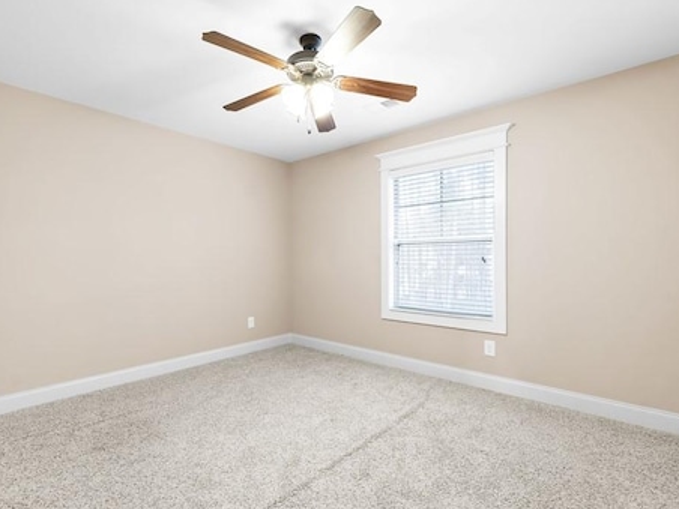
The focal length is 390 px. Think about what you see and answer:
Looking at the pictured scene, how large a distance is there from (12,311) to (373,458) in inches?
108

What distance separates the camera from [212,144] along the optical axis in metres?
4.15

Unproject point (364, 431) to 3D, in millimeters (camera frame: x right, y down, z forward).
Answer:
(151, 1154, 2526)

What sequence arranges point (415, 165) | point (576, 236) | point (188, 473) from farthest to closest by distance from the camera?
point (415, 165) > point (576, 236) > point (188, 473)

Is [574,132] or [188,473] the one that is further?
[574,132]

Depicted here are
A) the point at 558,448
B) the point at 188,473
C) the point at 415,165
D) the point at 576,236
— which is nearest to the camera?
the point at 188,473

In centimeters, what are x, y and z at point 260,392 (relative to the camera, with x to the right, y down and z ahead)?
(-67, 116, 321)

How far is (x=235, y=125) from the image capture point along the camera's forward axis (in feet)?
12.0

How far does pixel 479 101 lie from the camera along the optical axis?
3.29 meters

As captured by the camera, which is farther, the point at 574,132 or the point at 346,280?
the point at 346,280

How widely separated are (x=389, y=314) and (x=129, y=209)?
2.69 m

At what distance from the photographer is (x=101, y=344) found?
3224 mm

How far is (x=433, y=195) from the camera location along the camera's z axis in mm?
3846

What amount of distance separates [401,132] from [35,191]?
3216 millimetres

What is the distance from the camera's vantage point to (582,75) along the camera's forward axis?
2.88 metres

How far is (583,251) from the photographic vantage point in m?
2.97

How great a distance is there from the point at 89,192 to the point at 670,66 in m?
4.27

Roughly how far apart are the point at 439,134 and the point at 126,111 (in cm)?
278

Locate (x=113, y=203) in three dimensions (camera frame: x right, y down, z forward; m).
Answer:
(-1.99, -0.44, 3.32)

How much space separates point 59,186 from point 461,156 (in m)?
3.37

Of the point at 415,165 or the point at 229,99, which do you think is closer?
the point at 229,99

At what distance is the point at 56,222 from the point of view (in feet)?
9.73

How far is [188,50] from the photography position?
2.38 metres
